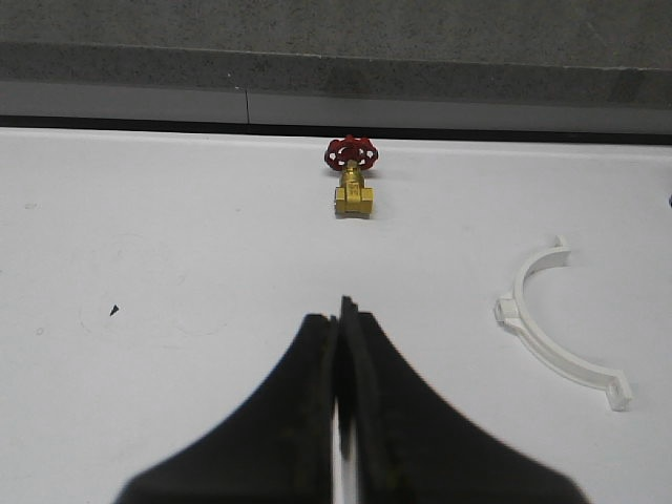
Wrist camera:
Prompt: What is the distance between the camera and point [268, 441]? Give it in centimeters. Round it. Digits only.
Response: 7

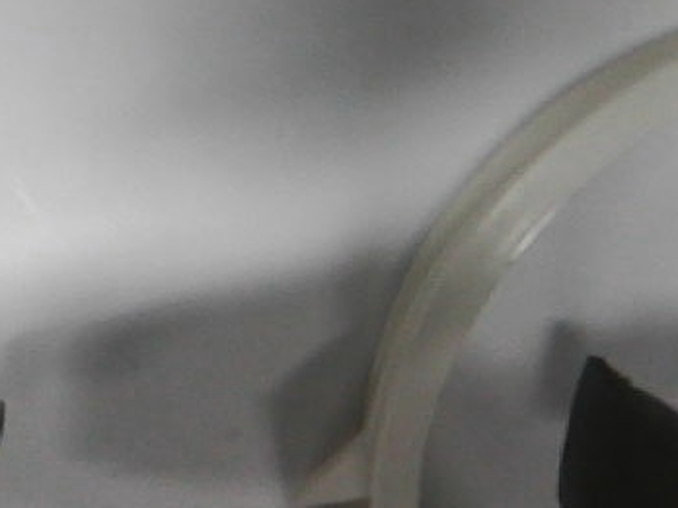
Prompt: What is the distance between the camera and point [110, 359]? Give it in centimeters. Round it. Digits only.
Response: 14

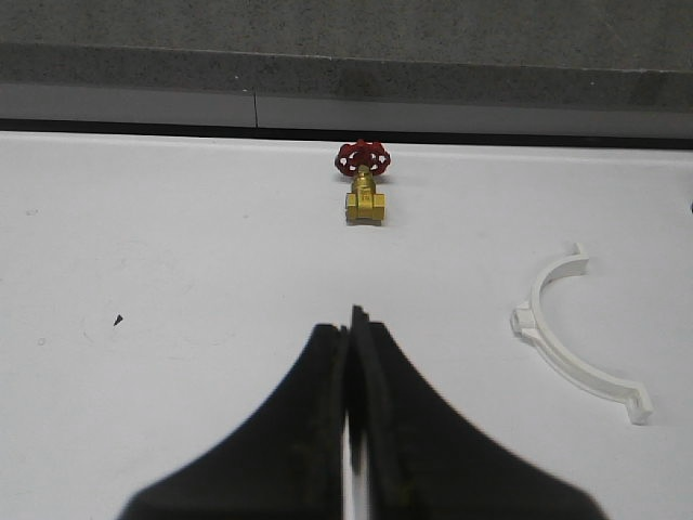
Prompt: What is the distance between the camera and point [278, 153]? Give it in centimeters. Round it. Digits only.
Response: 54

